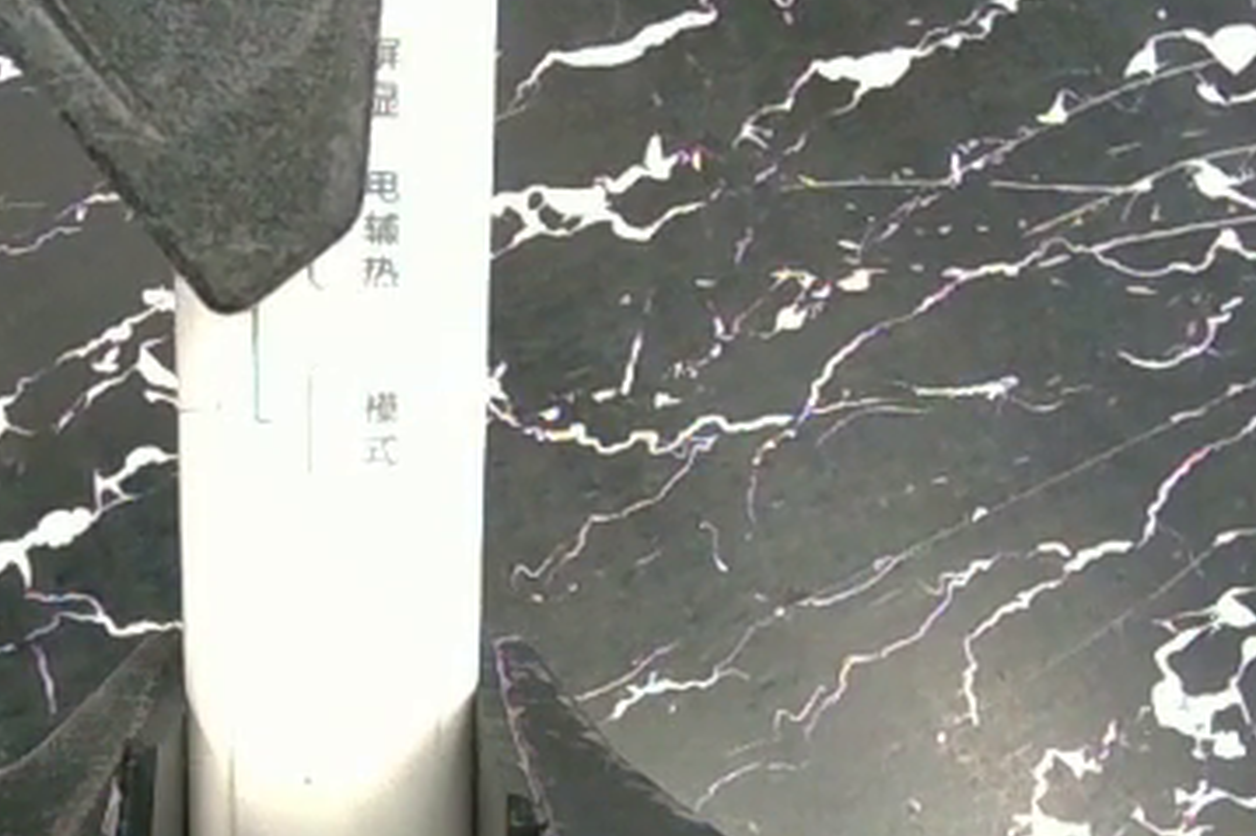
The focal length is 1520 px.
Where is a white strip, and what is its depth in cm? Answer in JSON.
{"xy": [334, 379], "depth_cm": 11.7}
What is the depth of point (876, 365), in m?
0.39
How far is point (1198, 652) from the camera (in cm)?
36.9
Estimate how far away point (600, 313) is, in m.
0.40
